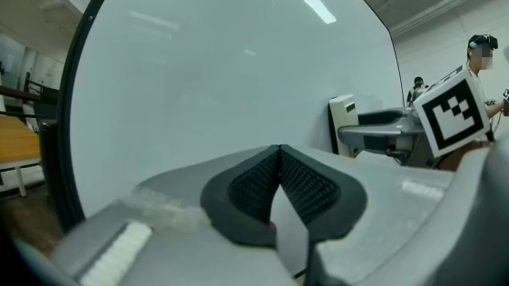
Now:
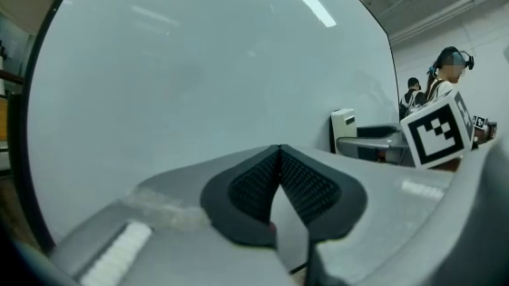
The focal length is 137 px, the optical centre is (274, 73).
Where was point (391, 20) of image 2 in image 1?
[389, 14]
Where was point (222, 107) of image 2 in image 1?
[301, 110]
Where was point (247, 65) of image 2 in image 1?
[310, 75]
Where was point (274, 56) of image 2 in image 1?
[325, 65]
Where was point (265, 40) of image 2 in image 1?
[317, 53]
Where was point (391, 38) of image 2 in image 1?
[391, 31]
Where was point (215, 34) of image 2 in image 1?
[286, 51]
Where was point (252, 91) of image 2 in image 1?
[316, 95]
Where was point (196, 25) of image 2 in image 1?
[271, 44]
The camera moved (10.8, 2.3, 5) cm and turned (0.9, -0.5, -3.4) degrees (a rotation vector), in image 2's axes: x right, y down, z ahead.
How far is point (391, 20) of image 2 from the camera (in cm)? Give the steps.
In image 1: (389, 14)
Lens distortion: too large to triangulate
Depth by eye ≈ 239.6 cm
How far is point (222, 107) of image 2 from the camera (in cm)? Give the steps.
In image 1: (301, 110)
Lens distortion: small
With the camera's turn undone = (301, 110) rotated by (-0.9, 0.5, 3.4) degrees = (300, 114)
Shift in x = 300 − 222 = 78 px
Pixels from centre = 300 − 274 = 26 px
Depth = (focal length × move right − pixels from centre × move ahead) / shift = (137 × 10.8 − 26 × 5) / 78 = (1479.6 − 130) / 78 = 1349.6 / 78 = 17.3 cm
